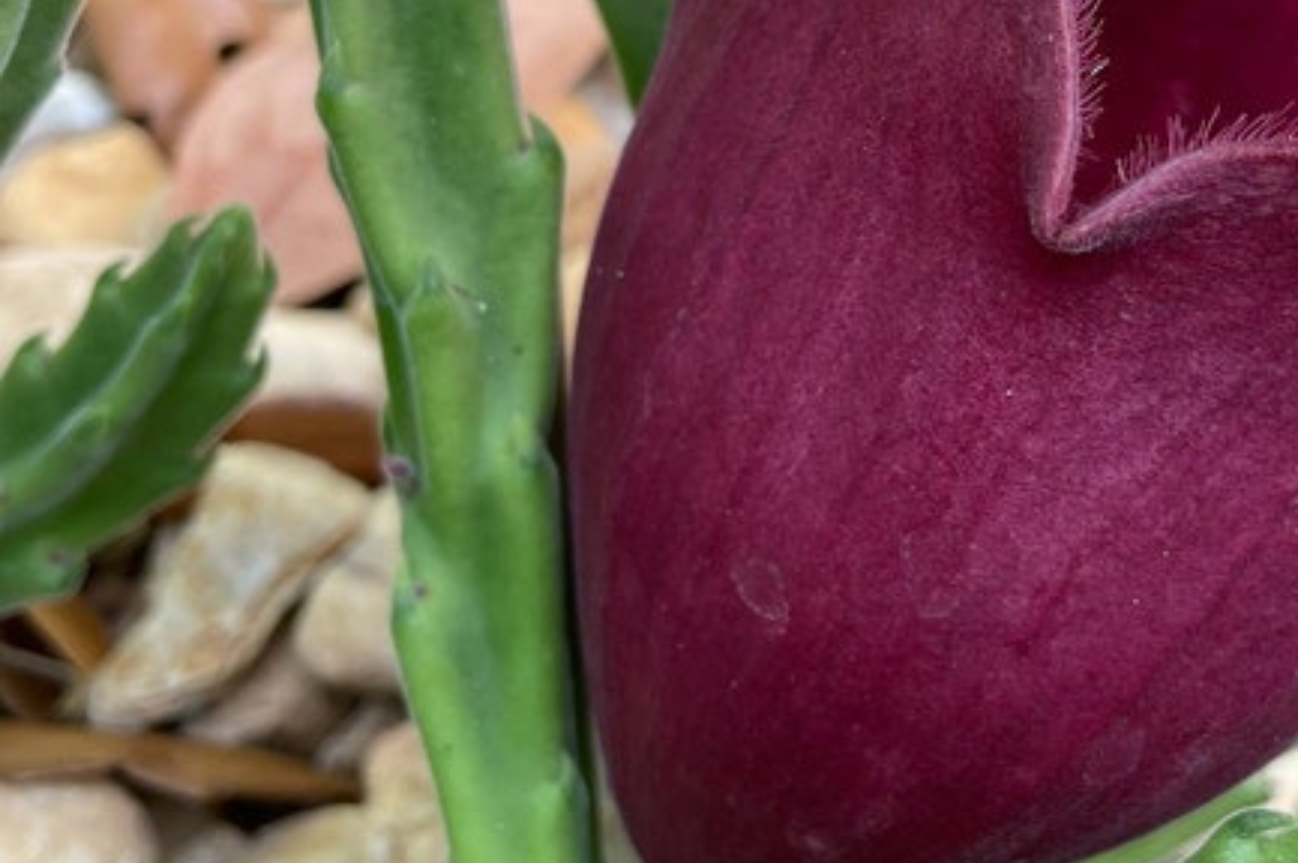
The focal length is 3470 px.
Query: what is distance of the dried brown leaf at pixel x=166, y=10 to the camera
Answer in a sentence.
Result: It's 343 mm away.
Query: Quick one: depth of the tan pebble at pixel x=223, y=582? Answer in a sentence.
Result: I'd estimate 288 mm.
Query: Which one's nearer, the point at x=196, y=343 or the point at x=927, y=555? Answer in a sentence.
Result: The point at x=927, y=555 is closer to the camera.
